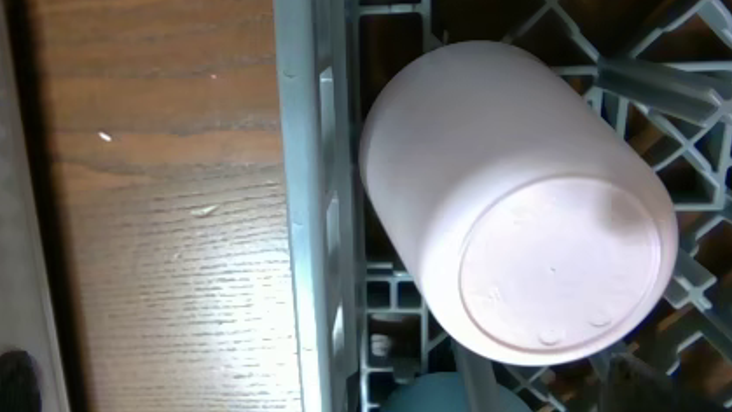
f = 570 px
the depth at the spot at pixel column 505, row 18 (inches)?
About 8.8 inches
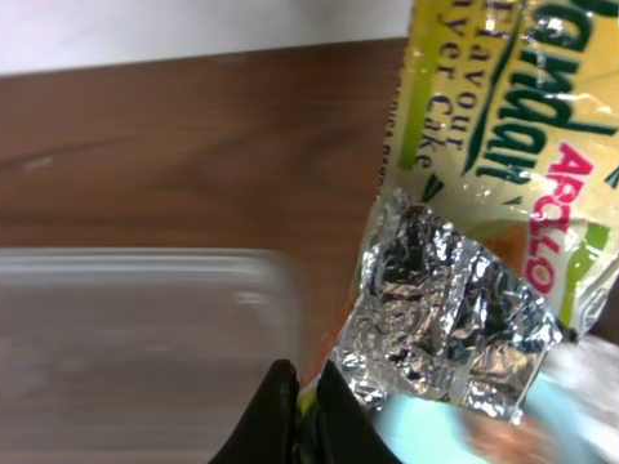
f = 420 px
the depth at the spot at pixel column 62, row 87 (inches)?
About 13.3 inches
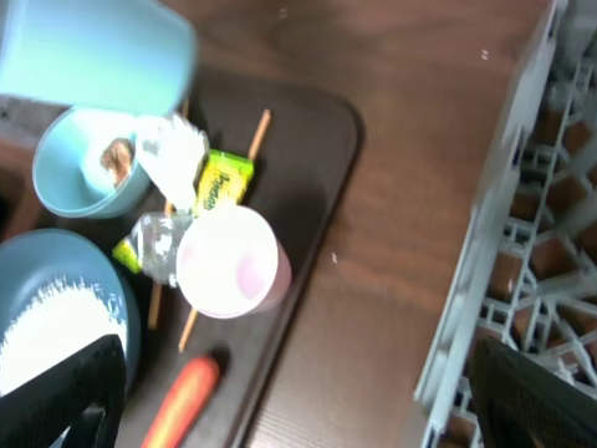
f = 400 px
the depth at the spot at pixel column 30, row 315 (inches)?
About 16.1 inches
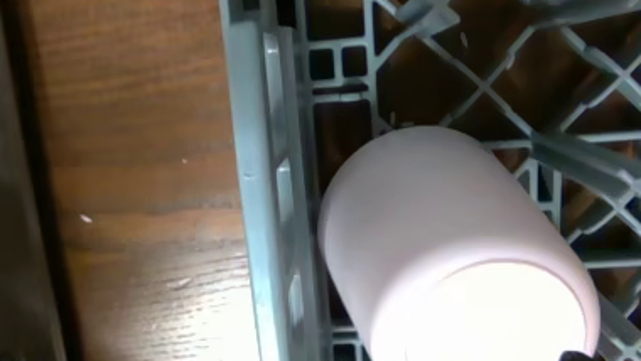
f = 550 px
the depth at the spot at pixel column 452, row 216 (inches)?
About 5.5 inches
